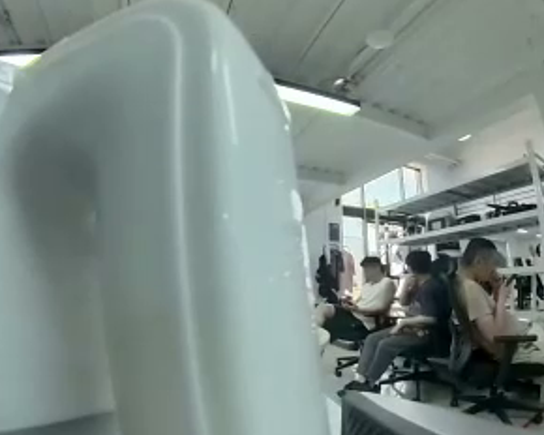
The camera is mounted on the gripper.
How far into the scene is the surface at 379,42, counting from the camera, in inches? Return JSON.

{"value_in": 54.2}

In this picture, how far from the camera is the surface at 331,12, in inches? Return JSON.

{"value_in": 57.5}

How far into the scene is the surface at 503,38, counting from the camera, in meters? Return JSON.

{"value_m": 1.341}

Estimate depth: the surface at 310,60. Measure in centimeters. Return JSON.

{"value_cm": 186.9}

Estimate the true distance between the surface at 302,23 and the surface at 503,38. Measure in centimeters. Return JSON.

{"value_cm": 128.4}

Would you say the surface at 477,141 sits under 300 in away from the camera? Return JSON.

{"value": true}

